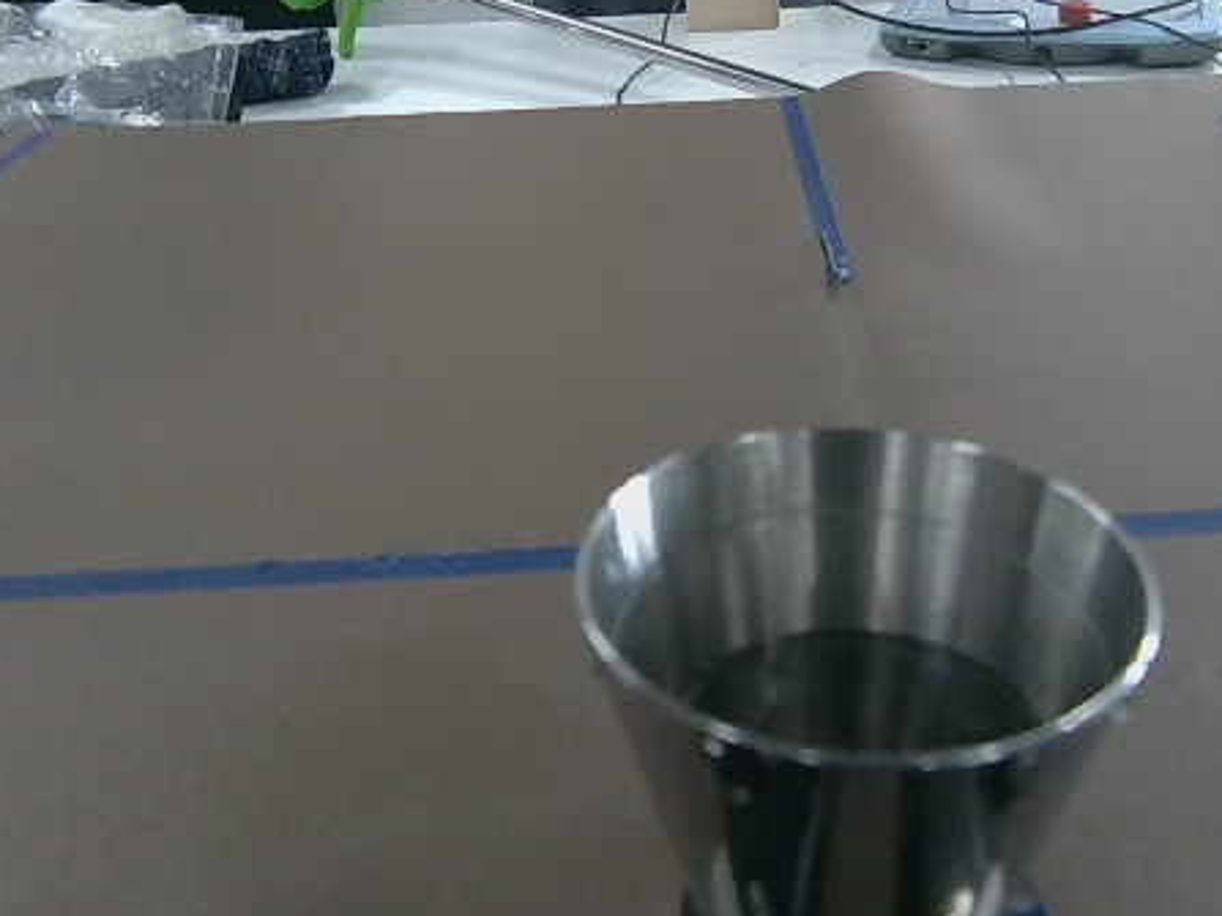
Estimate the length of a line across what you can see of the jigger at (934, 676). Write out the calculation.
Actual span ~ 7.8 cm
Endpoints: (605, 676), (1144, 676)
Apparent span = 1144 - 605 = 539 px
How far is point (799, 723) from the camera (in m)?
0.22
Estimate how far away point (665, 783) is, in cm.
18.7
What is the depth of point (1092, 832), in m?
0.24
